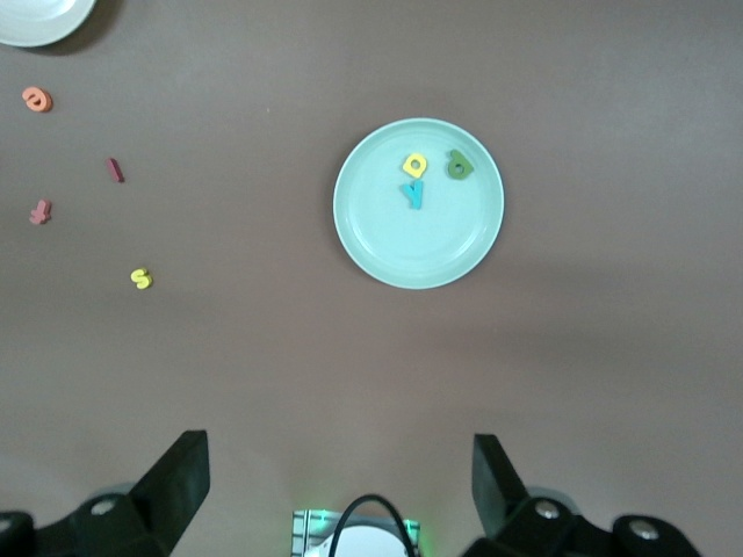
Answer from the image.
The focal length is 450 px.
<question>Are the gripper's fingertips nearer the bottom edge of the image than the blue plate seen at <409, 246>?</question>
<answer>yes</answer>
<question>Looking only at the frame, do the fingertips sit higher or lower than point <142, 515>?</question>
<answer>higher</answer>
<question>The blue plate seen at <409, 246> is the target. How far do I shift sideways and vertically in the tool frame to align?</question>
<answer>5.8 cm right, 5.5 cm up</answer>
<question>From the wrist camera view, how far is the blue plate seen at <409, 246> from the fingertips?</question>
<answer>about 41.3 cm</answer>
